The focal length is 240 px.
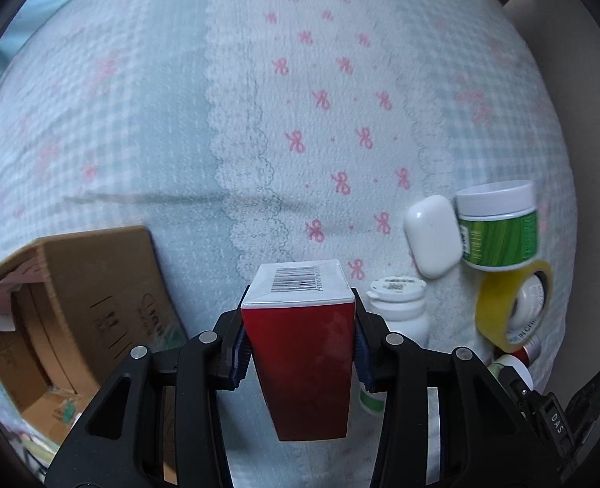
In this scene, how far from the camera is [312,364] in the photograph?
0.085 m

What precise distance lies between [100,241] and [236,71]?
0.139 metres

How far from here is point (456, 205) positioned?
158mm

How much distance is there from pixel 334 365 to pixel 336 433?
2.19 inches

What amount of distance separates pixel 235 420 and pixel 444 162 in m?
0.274

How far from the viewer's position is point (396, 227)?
0.156 meters

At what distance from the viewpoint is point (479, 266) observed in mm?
136

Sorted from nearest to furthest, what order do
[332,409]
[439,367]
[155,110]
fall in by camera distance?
1. [439,367]
2. [332,409]
3. [155,110]

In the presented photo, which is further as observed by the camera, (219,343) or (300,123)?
(300,123)

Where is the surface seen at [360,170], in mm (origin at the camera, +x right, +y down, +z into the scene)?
(40, -48, 149)

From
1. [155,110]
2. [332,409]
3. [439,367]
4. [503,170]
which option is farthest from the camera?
[503,170]

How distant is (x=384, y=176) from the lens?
151mm

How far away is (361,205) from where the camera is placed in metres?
0.152

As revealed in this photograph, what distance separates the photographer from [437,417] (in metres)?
0.179

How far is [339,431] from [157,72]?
268 millimetres

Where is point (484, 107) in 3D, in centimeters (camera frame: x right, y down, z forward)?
(17.9, -12.9, 15.1)

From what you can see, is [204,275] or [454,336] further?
[454,336]

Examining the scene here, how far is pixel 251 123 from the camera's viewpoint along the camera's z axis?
0.456ft

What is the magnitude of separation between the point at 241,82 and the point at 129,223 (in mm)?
126

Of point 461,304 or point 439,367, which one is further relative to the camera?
point 461,304

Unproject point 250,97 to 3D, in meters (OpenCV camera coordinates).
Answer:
(-0.034, -0.097, 0.136)

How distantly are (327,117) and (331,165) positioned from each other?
3.4 cm

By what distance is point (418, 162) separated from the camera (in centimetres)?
15.2
